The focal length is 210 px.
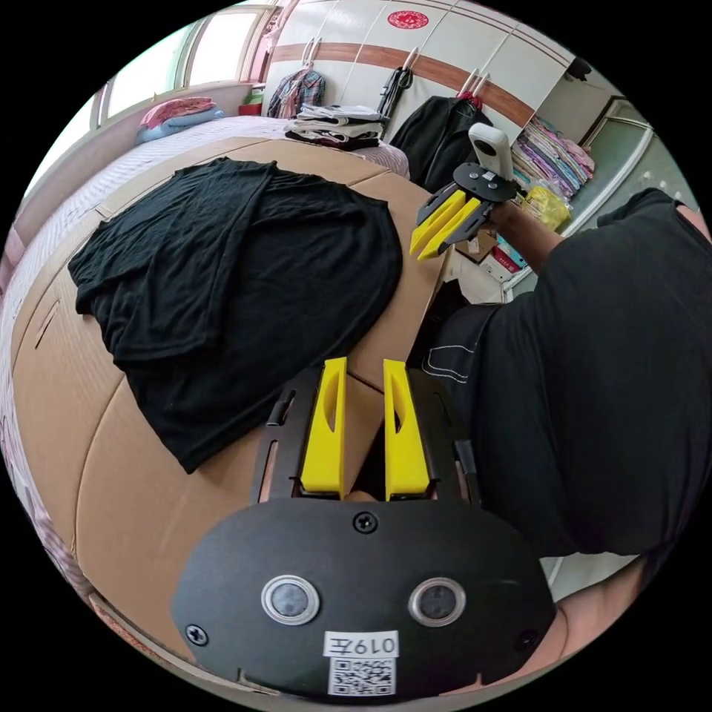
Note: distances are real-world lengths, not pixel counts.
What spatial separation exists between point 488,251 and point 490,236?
0.572ft

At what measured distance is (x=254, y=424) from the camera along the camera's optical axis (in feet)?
0.588

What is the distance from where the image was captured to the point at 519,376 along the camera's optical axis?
0.180m

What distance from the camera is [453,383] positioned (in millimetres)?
247

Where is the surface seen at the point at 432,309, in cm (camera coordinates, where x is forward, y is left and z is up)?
(35.3, -13.1, 9.0)

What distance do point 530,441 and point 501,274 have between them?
2.306 metres

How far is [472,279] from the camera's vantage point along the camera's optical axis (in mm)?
1724

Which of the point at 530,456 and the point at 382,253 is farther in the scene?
the point at 382,253

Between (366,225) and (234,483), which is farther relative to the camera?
(366,225)

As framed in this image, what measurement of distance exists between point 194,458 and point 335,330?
0.204m

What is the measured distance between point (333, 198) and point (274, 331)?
0.318 m

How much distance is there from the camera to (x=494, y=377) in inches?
8.12

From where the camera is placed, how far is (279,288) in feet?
0.791

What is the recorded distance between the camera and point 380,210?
1.196 feet

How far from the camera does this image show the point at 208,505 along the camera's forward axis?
13.7 centimetres

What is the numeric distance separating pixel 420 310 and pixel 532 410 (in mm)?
209

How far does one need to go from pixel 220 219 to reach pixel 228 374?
268 millimetres

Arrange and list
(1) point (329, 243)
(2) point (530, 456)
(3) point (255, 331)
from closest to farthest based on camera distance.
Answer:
(2) point (530, 456)
(3) point (255, 331)
(1) point (329, 243)

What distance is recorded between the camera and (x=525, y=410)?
0.526 feet

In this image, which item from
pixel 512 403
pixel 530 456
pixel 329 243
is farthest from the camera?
pixel 329 243

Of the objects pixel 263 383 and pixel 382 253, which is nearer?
pixel 263 383

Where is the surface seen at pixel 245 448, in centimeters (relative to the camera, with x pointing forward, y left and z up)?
(17.1, 10.8, -8.4)

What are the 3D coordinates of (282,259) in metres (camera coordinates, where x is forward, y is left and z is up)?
(0.259, 0.107, 0.140)
